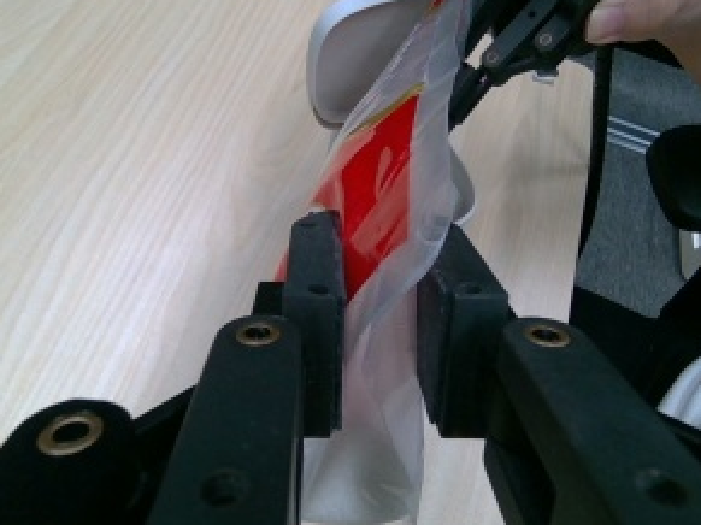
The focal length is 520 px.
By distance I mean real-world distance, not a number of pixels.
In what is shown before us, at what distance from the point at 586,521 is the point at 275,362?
40 mm

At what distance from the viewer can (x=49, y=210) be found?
36.6 centimetres

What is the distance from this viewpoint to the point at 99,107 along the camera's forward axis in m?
0.410

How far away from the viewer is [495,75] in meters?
0.238

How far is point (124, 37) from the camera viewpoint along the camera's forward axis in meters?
0.445

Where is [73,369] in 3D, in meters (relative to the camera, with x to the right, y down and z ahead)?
(-0.174, 0.067, 0.322)

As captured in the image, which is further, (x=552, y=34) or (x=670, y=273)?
(x=670, y=273)

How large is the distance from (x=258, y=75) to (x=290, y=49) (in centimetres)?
4.3

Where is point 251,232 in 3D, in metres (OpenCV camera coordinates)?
(-0.072, -0.022, 0.380)

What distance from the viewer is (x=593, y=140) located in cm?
44.7

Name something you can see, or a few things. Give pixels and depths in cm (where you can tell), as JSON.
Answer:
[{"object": "cup", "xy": [369, 30], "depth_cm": 24.8}, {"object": "bag", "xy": [386, 196]}]

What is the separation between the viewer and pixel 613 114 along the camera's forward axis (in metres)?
1.328

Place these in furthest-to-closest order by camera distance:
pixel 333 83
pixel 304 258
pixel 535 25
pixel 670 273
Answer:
pixel 670 273 → pixel 333 83 → pixel 535 25 → pixel 304 258

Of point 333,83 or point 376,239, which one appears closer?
point 376,239

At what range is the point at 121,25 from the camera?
45.1 cm

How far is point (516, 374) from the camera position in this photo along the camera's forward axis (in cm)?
7.2

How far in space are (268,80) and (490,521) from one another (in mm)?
371

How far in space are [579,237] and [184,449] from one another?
414 mm
